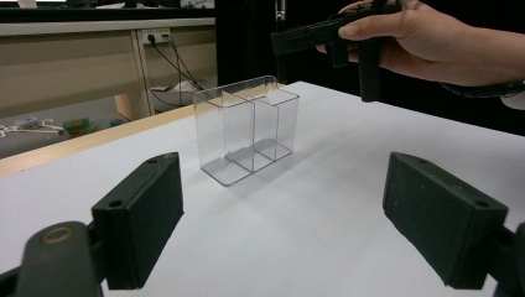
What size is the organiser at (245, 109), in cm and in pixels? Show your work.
Physical size ≈ 13.3 cm
Opposite edges: (197, 141), (296, 119)
Apparent size = √((296 − 197)² + (141 − 119)²) = 101 px
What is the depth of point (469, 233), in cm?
6.6
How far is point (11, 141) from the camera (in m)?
1.73
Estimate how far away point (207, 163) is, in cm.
33.9
